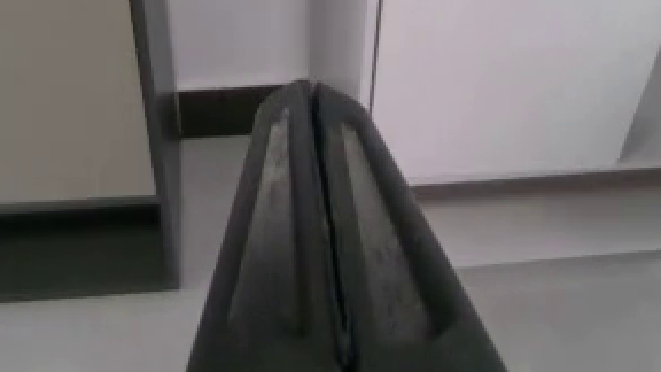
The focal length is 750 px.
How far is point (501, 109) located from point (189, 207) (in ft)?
1.156

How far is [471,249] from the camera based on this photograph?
0.774 meters

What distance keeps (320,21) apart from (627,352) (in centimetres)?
41.8

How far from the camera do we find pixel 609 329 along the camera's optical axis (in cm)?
73.0

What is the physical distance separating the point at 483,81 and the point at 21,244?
17.84 inches

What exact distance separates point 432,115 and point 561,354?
0.255 metres

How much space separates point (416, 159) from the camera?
65.5 centimetres

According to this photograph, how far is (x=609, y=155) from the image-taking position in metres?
0.667

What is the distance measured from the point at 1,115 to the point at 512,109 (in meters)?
0.404

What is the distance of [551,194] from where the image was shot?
815 millimetres

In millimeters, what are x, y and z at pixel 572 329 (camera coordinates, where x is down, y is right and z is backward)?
(131, 220, -727)

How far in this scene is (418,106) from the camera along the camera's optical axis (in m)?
0.612

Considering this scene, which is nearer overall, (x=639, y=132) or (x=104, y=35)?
(x=104, y=35)

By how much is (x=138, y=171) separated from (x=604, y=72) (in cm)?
37.9

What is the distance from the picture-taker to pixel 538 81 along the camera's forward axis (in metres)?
0.604

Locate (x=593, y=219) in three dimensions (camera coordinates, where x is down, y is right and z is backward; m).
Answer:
(0.033, 0.264, -0.798)

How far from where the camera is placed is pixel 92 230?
72.4 centimetres

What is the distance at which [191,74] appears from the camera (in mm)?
840

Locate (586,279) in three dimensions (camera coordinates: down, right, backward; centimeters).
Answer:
(9.0, 24.7, -77.1)
